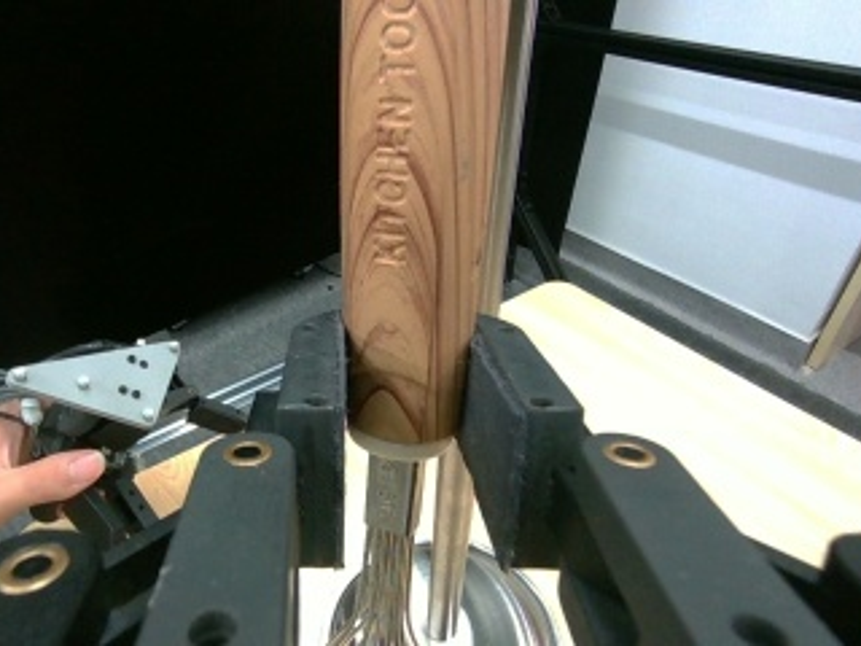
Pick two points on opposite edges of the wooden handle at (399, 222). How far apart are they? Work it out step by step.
Physical size ≈ 2.2 cm
Endpoints: (343, 222), (485, 222)
Apparent size = 485 − 343 = 142 px
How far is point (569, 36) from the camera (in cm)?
121.4
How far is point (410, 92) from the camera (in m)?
0.08
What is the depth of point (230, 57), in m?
1.24
